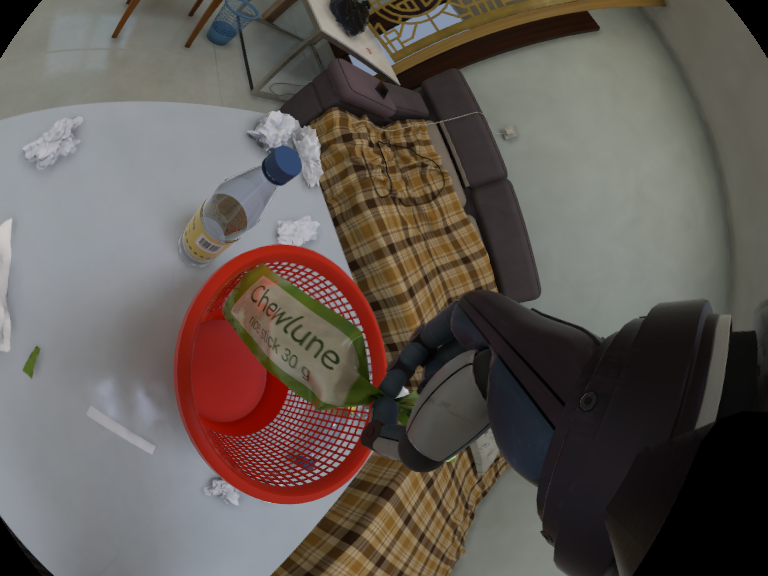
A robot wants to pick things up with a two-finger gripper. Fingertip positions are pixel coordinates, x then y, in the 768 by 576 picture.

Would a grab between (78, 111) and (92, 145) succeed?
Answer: No

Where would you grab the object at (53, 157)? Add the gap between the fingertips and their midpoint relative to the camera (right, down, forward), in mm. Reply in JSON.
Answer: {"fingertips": [[48, 124], [62, 166]], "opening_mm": 88, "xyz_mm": [-432, -188, 115]}

